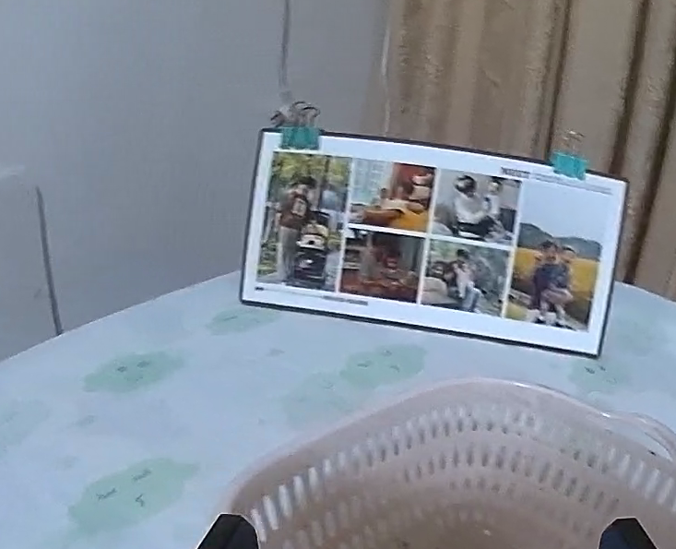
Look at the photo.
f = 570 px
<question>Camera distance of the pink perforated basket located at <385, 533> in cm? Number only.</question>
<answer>20.6</answer>
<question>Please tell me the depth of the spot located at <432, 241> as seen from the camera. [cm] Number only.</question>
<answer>42.6</answer>
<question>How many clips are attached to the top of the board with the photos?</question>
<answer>Two clips</answer>
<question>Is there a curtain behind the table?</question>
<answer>Yes, a brown curtain hangs behind the table.</answer>
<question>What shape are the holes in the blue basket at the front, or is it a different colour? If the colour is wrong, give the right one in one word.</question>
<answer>Pink</answer>
